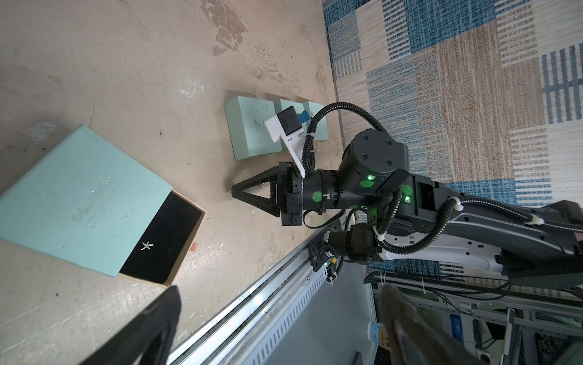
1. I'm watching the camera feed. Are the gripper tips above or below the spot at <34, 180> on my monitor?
In the image, the gripper tips are below the spot at <34, 180>.
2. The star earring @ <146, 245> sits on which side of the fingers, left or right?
That's left.
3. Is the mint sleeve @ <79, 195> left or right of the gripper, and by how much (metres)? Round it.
Probably 0.16 metres to the left.
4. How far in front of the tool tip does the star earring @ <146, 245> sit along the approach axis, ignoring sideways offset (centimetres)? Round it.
9 centimetres in the pointing direction.
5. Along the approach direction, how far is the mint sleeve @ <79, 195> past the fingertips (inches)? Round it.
That'd be 3 inches.
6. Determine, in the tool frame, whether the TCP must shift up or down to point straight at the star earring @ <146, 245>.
Move the gripper down.
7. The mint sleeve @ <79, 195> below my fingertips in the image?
No.
